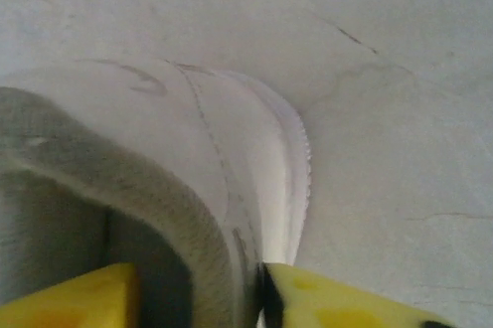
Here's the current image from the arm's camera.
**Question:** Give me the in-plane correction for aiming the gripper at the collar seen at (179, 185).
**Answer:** 0.4 cm left and 3.3 cm up

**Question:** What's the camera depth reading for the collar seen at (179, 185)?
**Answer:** 7.1 cm

